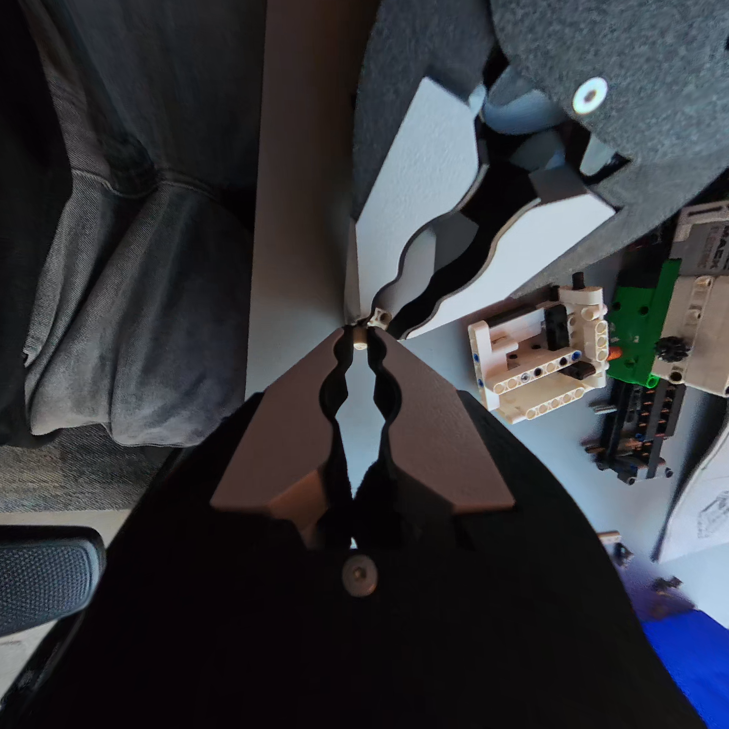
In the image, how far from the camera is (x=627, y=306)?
0.184 m

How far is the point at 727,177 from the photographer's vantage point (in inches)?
5.55

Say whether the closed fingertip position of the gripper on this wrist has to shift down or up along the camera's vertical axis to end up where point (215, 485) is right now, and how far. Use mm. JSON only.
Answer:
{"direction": "down", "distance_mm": 42}

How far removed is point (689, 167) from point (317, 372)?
0.115 metres

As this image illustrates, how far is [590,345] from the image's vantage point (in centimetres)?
16.3

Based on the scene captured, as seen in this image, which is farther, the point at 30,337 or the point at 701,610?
the point at 701,610

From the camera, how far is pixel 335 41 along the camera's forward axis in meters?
0.124

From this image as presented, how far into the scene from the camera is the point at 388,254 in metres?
0.109

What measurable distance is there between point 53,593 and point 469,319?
0.341 meters

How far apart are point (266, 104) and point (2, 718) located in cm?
62.2

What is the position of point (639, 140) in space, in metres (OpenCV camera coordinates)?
(0.064, -0.052, 0.071)

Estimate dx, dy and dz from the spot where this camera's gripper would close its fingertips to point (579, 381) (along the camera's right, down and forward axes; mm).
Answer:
(128, 25, 29)

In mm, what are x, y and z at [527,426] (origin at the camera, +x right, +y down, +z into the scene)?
(112, 42, 210)

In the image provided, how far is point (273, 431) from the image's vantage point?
0.267 ft

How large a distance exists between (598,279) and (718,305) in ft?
0.179

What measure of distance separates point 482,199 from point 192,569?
14.2 centimetres

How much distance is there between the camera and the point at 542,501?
64mm

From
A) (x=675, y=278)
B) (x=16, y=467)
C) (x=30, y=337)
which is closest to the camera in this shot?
(x=675, y=278)

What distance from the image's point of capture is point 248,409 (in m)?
0.089

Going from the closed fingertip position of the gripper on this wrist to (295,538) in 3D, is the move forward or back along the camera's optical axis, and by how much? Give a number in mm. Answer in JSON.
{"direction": "back", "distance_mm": 95}

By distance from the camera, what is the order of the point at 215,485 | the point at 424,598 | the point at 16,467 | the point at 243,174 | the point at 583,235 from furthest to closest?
1. the point at 16,467
2. the point at 243,174
3. the point at 583,235
4. the point at 215,485
5. the point at 424,598

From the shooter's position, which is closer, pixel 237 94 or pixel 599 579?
pixel 599 579

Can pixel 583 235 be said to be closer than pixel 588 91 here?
No

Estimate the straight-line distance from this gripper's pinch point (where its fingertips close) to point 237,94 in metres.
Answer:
0.243

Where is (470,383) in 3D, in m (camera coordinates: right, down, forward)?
(0.065, 0.012, 0.189)

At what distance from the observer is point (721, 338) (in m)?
0.143

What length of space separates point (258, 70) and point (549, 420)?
34.7 centimetres
